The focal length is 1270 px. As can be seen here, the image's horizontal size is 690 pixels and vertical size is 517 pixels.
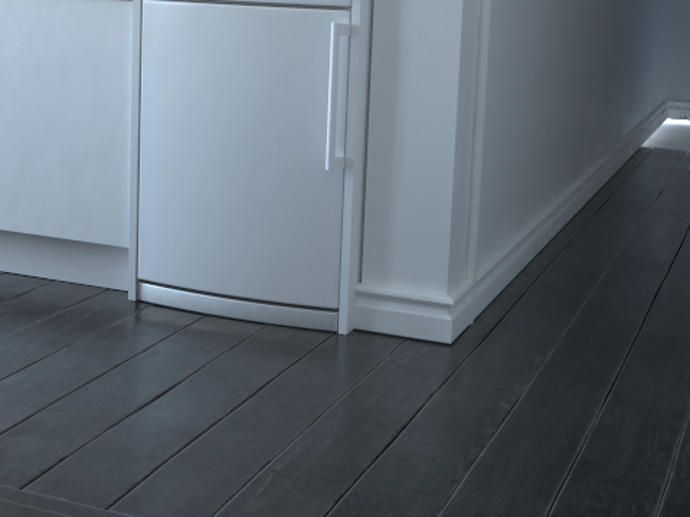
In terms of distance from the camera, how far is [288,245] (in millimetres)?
3206

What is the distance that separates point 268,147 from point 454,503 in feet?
3.83

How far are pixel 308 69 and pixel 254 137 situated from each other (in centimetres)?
23

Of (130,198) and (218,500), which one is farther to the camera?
(130,198)

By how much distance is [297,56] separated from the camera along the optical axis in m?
3.09

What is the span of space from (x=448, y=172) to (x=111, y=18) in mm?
973

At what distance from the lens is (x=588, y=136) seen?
501 cm

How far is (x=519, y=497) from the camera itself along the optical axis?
2.35m

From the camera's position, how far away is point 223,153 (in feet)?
10.5

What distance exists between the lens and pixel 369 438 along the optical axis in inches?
102

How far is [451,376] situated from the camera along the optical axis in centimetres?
296

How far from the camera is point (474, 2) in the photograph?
3113 mm

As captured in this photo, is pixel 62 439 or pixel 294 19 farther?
pixel 294 19

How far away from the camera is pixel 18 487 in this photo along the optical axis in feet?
7.44

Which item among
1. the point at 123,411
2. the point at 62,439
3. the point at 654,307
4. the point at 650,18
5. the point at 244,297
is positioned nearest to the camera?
the point at 62,439

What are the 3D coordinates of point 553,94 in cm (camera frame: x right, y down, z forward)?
(69, -55, 423)

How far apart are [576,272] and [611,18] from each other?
172cm

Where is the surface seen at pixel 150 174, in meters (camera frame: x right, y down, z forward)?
(-0.51, -0.22, 3.31)

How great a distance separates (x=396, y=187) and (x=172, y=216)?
600 millimetres

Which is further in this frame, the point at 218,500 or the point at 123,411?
the point at 123,411

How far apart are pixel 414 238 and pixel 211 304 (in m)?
0.56

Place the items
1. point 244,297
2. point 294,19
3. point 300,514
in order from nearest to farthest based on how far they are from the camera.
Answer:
point 300,514, point 294,19, point 244,297

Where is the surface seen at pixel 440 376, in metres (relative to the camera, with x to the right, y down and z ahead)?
(0.21, 0.27, 2.96)
